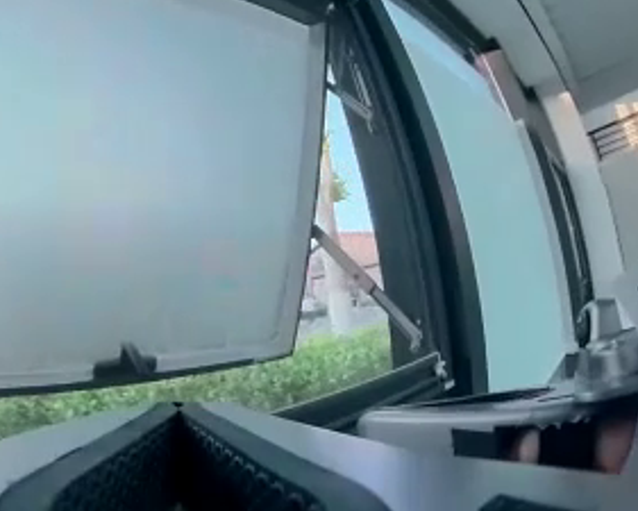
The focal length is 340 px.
Find any sash. Give the pixel, then the depth in millimetres.
=> (x=98, y=169), 449 millimetres
depth from camera for the point at (x=387, y=194)
=> 656 millimetres
